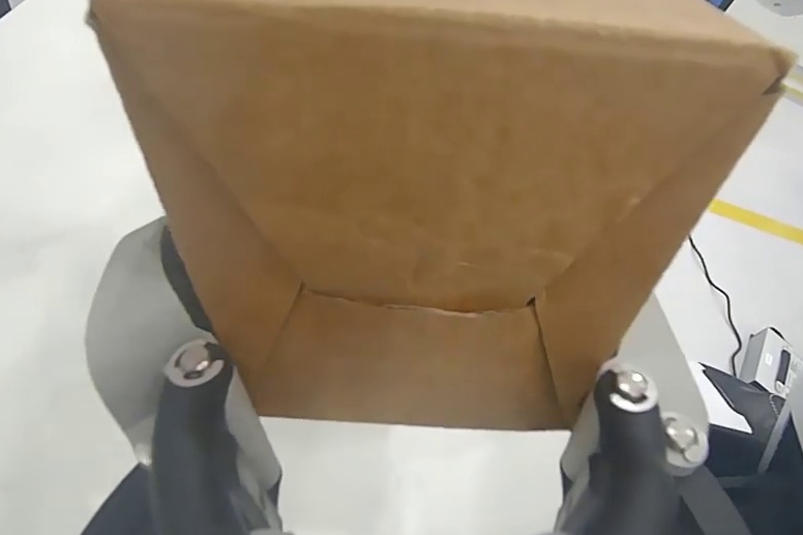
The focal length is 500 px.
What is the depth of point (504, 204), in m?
0.069
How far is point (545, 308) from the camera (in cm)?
8.8
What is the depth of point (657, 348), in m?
0.102
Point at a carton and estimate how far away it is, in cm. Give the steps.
Pixel: (432, 152)
Edge pixels: (143, 151), (719, 184)
Apparent size = √((719 − 143)² + (184 − 151)²) = 577 px
Physical size ≈ 7.7 cm
Depth = focal length × physical size / apparent size = 500 × 7.7 / 577 = 6.7 cm
